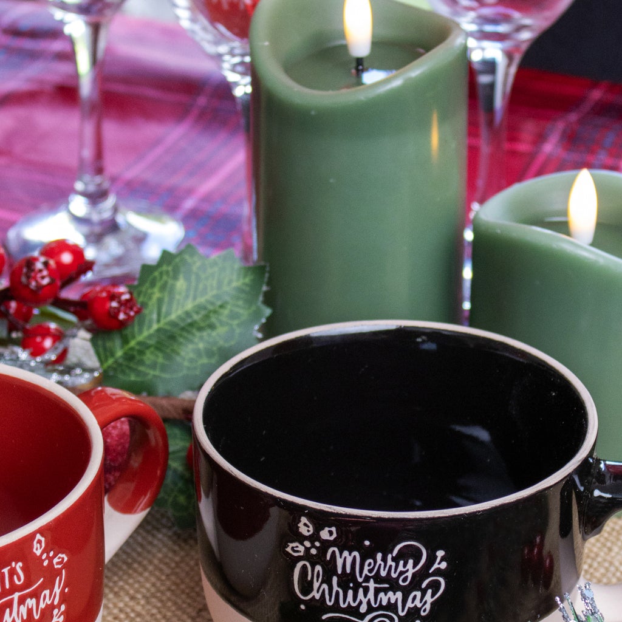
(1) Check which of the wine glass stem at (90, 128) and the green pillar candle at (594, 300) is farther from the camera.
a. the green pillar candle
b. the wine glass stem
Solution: b
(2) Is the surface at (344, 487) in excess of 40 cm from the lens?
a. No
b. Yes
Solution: b
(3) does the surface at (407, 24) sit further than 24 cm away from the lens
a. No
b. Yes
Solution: b
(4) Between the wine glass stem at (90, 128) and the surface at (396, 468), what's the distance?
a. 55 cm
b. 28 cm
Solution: b
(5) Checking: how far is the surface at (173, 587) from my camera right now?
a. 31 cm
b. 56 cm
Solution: b
